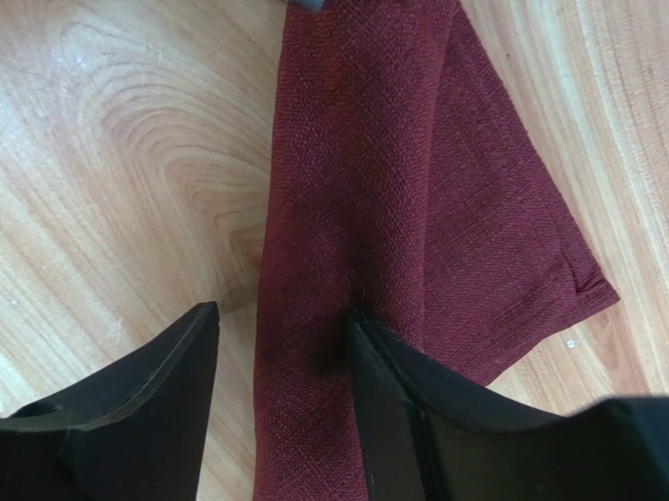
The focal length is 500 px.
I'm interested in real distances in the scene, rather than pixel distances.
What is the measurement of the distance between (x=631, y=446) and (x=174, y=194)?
4.98 inches

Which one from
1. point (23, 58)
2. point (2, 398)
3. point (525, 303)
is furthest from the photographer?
point (525, 303)

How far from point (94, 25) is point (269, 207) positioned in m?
0.065

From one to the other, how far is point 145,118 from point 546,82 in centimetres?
12.1

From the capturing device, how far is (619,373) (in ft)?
0.681

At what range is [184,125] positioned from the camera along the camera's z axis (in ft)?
0.442

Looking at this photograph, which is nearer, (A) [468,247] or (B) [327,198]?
(B) [327,198]

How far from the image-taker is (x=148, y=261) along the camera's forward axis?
143 mm

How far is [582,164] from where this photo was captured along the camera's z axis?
0.568ft

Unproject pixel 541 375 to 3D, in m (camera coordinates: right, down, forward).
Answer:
(0.078, 0.048, 0.197)

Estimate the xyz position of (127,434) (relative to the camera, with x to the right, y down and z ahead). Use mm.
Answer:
(-29, 26, 66)

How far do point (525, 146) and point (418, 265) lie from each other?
52 millimetres

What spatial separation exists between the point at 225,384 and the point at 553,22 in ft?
0.495

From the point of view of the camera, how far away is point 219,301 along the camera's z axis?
153 mm

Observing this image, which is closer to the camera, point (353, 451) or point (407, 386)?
point (407, 386)

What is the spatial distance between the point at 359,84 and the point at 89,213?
0.082m

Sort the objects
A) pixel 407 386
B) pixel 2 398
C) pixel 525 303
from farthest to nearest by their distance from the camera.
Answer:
pixel 525 303, pixel 2 398, pixel 407 386

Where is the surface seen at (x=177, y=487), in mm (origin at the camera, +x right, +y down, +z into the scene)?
(-31, 47, 96)

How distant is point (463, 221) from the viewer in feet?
0.543

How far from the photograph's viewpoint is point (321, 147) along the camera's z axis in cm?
13.7

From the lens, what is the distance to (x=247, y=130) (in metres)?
0.140

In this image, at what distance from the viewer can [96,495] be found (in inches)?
2.22

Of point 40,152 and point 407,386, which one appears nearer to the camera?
point 407,386
